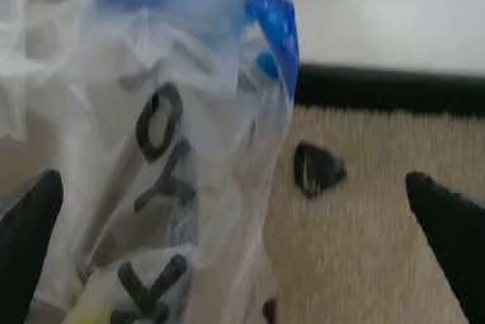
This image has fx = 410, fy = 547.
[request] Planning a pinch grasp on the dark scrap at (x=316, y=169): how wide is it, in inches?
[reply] approx. 2.1 inches
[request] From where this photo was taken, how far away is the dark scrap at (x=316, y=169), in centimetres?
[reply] approx. 46.7 centimetres
